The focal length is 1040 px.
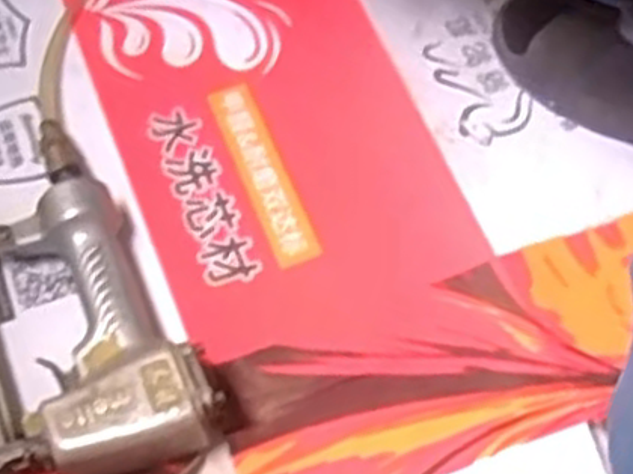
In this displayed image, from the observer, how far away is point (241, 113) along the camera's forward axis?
0.797 metres

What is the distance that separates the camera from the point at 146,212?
2.456 feet

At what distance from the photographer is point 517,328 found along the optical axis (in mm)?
700

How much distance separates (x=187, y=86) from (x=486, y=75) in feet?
0.763

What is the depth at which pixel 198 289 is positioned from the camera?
28.53 inches

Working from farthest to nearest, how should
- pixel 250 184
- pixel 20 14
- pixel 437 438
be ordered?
pixel 20 14 → pixel 250 184 → pixel 437 438

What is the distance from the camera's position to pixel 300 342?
2.308 feet

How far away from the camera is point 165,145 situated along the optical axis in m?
0.784

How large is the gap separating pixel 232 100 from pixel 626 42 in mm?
295

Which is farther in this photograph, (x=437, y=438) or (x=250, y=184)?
(x=250, y=184)

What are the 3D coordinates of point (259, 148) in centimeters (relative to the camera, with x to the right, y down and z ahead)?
(-4.2, -6.6, 78.3)

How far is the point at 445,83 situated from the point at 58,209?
309mm

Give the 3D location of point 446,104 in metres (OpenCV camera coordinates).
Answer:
(0.099, -0.100, 0.794)

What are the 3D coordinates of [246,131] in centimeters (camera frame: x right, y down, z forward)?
(-5.3, -7.9, 78.9)

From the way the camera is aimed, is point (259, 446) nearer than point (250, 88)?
Yes

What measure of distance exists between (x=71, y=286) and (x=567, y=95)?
39.0 cm

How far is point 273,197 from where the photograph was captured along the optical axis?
76.1 centimetres

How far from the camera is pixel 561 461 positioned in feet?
2.141

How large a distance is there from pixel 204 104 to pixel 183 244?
0.405ft

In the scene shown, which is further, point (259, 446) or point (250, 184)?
point (250, 184)

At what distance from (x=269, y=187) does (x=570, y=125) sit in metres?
0.237

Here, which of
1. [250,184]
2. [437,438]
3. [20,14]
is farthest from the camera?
[20,14]

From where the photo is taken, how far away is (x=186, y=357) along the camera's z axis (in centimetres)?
63.7
